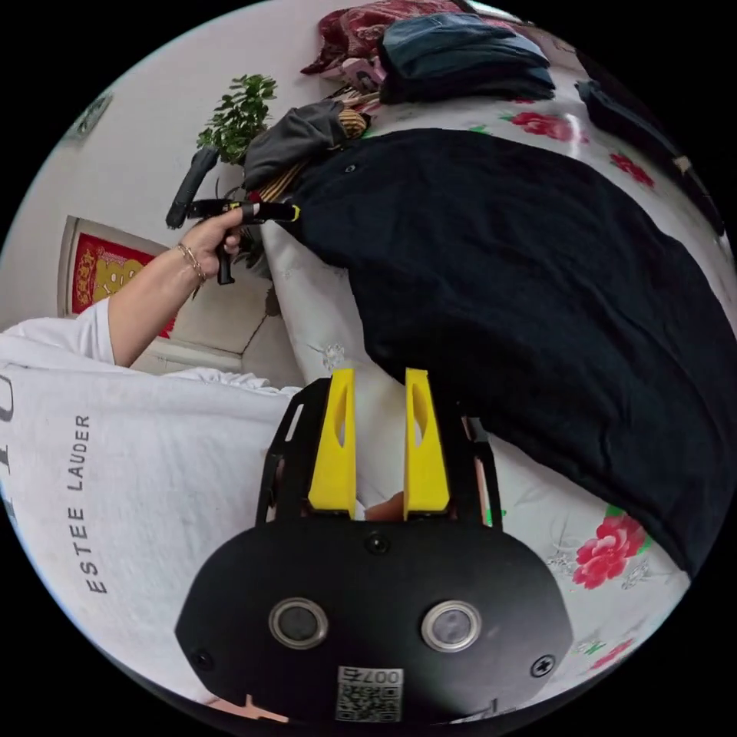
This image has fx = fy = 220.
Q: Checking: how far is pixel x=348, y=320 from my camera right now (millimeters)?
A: It's roughly 199 mm from the lens.
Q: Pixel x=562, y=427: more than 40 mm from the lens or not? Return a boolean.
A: true
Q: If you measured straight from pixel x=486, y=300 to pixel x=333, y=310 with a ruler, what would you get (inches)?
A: The distance is about 5.7 in.
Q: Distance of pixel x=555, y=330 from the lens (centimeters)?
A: About 9.5 cm from the camera.
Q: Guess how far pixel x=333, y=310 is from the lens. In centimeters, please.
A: 21.2 cm from the camera.
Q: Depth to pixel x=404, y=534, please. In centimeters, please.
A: Estimated at 4.5 cm.
